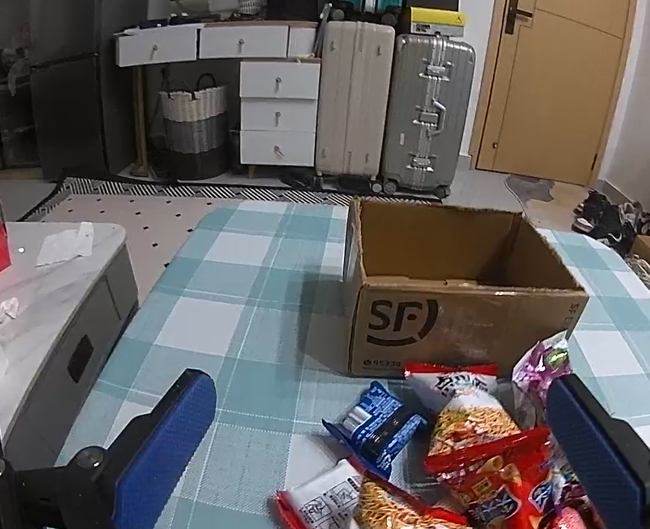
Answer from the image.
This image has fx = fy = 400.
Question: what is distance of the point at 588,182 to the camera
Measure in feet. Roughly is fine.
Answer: ~7 ft

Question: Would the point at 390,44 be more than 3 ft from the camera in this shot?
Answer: yes

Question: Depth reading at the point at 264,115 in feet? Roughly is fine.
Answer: ~6 ft

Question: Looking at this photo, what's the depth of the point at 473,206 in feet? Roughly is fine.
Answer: ~6 ft

